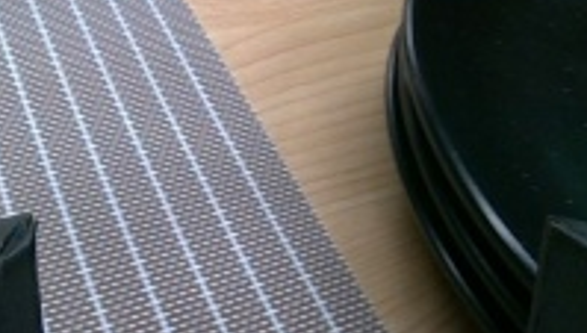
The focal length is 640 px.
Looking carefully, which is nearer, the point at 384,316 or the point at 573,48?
the point at 384,316

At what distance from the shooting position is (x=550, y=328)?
0.094m

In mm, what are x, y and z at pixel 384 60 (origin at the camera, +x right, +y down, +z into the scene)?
(31, -36, 230)

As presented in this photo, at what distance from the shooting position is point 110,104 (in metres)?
0.186

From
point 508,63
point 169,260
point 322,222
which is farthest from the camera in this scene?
point 508,63

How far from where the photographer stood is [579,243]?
9.0 centimetres

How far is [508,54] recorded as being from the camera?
0.200 m

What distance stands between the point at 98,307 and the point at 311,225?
6.1 cm

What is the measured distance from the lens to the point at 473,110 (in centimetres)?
17.8

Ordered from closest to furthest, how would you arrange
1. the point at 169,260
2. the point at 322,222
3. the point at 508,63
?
the point at 169,260, the point at 322,222, the point at 508,63

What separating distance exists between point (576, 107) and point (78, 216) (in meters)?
0.145

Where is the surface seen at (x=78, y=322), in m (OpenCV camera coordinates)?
(-0.050, 0.036, 0.141)

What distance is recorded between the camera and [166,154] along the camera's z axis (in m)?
0.179

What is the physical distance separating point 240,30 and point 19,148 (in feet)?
0.288

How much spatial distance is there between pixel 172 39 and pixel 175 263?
0.085 meters

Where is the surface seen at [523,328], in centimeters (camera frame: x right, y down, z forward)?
(3.8, 2.7, 11.0)

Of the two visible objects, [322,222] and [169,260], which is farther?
[322,222]

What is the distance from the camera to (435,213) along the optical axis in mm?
147

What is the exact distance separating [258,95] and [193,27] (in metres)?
0.036

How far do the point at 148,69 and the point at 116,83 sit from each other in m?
0.012

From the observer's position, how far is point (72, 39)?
0.654 feet

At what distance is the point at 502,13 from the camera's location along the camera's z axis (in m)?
0.206

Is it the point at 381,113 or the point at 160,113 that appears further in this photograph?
the point at 381,113
